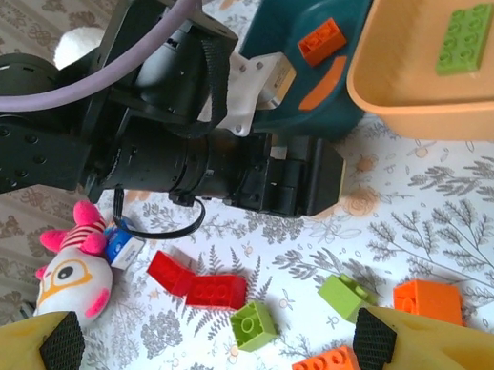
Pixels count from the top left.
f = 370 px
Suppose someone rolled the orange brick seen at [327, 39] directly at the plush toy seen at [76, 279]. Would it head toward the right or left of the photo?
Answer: Left
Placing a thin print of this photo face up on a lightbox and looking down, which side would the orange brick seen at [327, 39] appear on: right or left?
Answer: Right
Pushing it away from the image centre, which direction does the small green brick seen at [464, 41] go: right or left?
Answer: Right
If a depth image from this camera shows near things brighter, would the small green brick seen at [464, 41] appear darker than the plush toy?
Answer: No
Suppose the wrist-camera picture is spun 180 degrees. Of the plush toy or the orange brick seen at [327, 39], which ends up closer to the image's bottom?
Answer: The orange brick
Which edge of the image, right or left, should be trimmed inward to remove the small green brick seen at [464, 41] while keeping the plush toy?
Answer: Right
